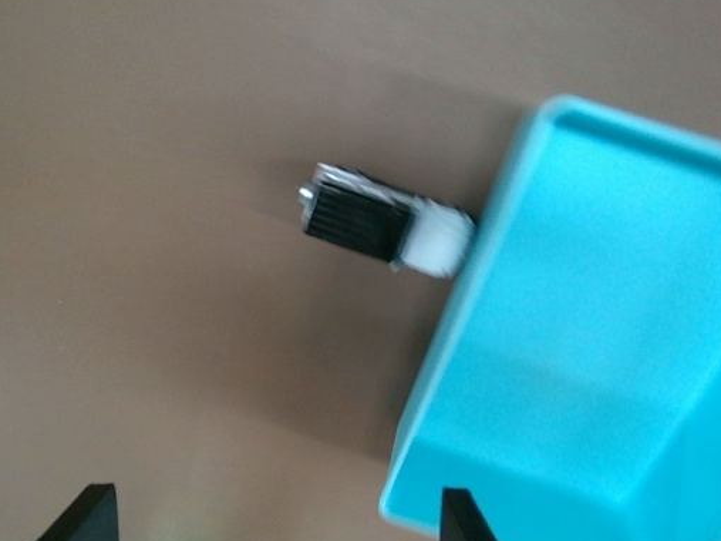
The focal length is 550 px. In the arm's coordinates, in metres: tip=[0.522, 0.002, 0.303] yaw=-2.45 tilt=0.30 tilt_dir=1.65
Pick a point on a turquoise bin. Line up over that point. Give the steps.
Turquoise bin: at (593, 390)
Where the gripper would land: (364, 257)
Gap right in the image ~ 0.194 m
Gap up in the image ~ -0.123 m
Image right, in the arm's axes = (cos(yaw), sin(yaw)) = (cos(-2.45), sin(-2.45)) = (-0.770, -0.638)
Image up, in the arm's axes = (-sin(yaw), cos(yaw)) = (0.638, -0.770)
Move = gap right * image right + gap up * image up = 0.194 * (-0.770, -0.638) + (-0.123) * (0.638, -0.770) = (-0.228, -0.029) m
Goal = tip + move = (0.522, 0.002) + (-0.228, -0.029) = (0.294, -0.027) m
Distance to move = sqrt((-0.228)**2 + (-0.029)**2) = 0.230 m
Lined up already (within 0.02 m)? 0.230 >= 0.02, so no
